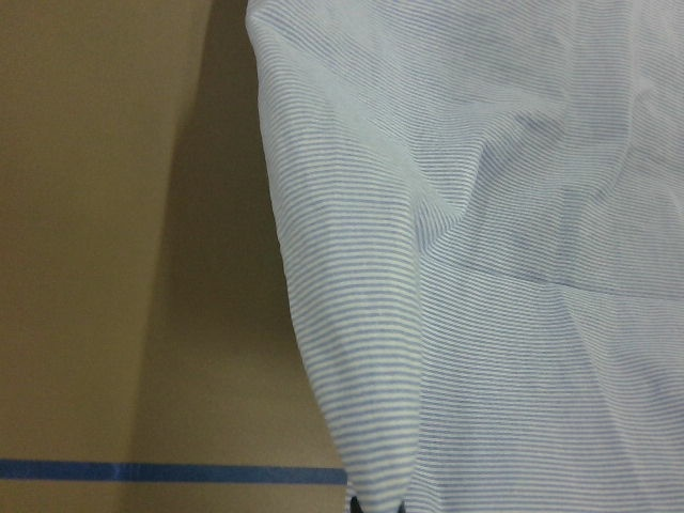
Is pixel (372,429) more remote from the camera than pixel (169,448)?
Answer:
No
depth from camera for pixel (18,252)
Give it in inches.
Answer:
9.9
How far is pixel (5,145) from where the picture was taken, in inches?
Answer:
9.8
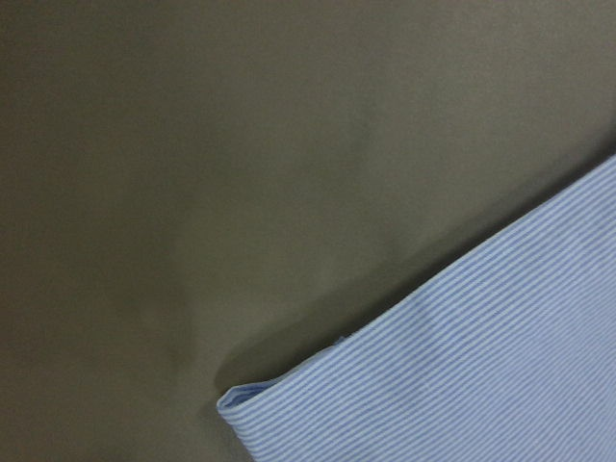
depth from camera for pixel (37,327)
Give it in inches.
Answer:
6.4
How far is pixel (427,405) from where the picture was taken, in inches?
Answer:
7.1
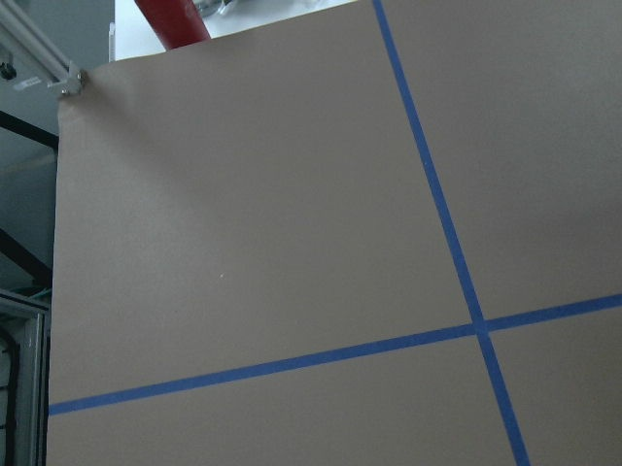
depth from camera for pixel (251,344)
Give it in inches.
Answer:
15.8
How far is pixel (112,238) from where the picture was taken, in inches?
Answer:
18.2
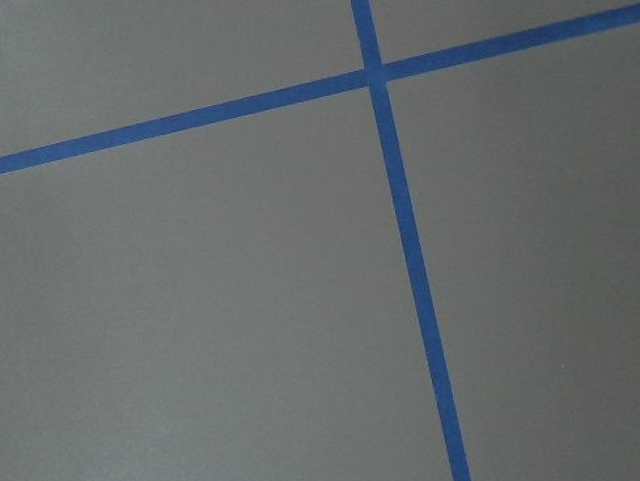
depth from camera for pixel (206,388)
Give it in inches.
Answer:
14.3
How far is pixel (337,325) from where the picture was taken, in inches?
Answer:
14.0
